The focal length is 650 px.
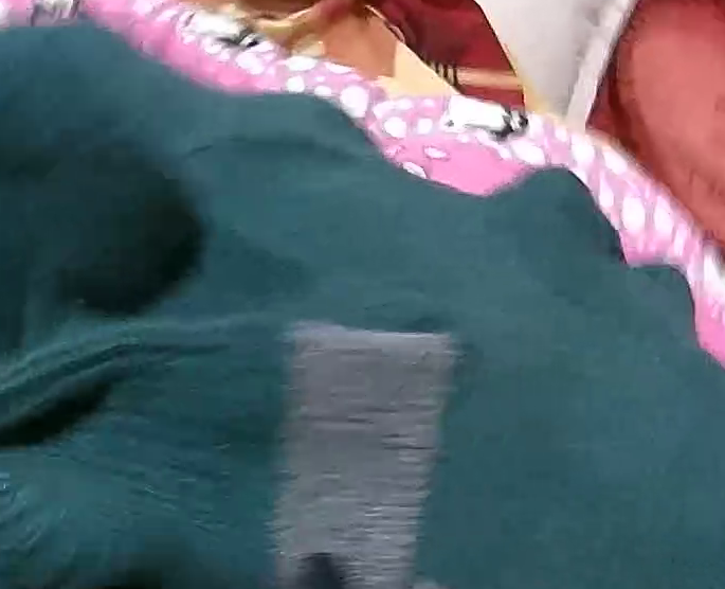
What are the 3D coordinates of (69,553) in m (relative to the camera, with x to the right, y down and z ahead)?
(-0.045, 0.040, 0.088)

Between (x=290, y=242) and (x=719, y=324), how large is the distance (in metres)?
0.319

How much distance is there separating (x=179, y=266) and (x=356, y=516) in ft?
0.235

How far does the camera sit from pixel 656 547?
0.133m

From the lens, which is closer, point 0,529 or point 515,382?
point 0,529

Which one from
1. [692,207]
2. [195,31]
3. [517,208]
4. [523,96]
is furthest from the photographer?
[692,207]

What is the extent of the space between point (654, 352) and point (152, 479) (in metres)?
0.138

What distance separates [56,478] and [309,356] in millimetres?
48

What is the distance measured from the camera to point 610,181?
374 mm

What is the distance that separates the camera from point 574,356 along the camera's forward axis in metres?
0.155

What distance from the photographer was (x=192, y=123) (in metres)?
0.175

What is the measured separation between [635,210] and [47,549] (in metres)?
0.370

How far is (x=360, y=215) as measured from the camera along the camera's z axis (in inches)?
6.79

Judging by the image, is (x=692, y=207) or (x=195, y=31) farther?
(x=692, y=207)

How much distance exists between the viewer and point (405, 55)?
1.689 ft

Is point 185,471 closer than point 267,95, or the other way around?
point 185,471

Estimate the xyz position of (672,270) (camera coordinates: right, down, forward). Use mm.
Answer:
(126, -14, 241)

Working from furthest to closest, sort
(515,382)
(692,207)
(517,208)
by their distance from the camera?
(692,207)
(517,208)
(515,382)

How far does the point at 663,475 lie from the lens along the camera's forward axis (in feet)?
0.467

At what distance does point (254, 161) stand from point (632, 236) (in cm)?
27.1

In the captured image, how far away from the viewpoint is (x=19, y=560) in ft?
0.283

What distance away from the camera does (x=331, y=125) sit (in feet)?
0.685

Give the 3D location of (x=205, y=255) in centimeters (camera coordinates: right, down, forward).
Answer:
(-3.6, -0.9, 14.9)
